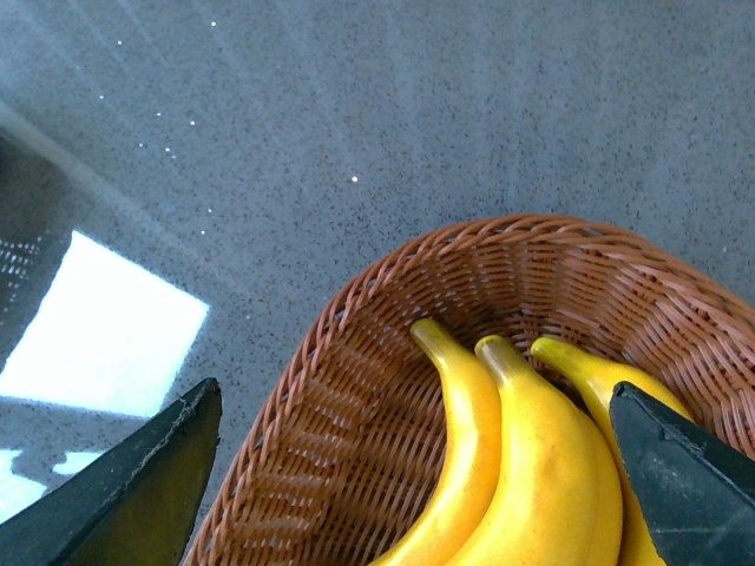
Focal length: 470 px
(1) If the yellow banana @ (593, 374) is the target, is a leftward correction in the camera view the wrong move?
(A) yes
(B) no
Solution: (A)
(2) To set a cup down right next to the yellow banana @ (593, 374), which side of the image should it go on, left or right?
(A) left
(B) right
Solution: (B)
